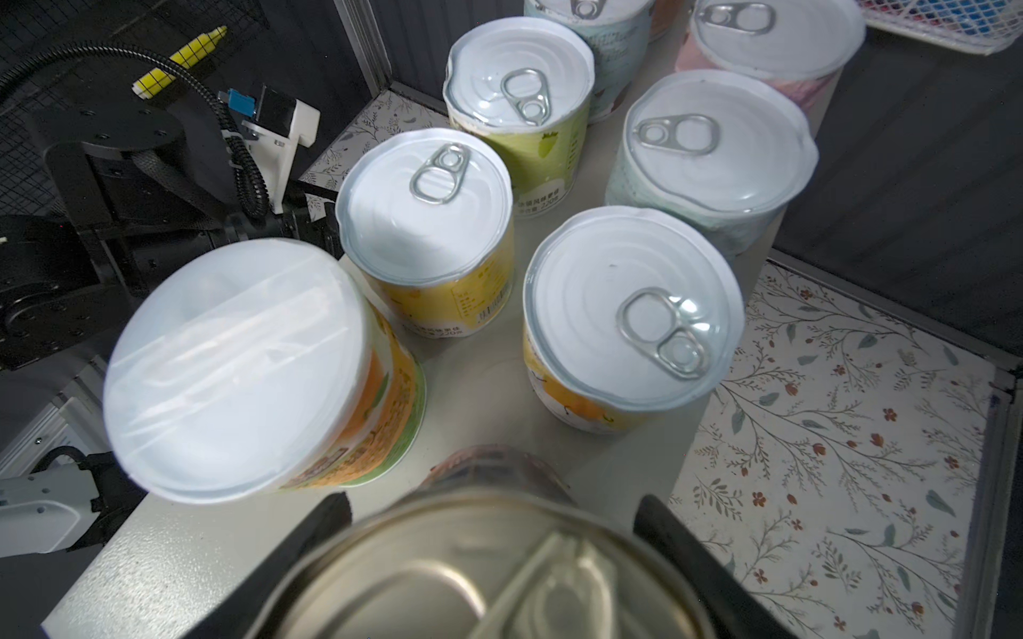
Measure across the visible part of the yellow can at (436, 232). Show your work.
Physical size ≈ 6.8 cm
Edge pixels: (342, 236), (513, 230)
Size in pixels = sqrt((513 - 342)^2 + (236 - 230)^2) = 171 px
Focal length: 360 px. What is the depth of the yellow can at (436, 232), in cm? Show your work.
Depth = focal length * physical size / size in pixels = 360 * 6.8 / 171 = 14.3 cm
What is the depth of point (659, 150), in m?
0.15
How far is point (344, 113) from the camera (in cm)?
79.8
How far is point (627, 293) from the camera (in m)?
0.12
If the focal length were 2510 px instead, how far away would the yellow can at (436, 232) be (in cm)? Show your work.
Depth = focal length * physical size / size in pixels = 2510 * 6.8 / 171 = 99.8 cm
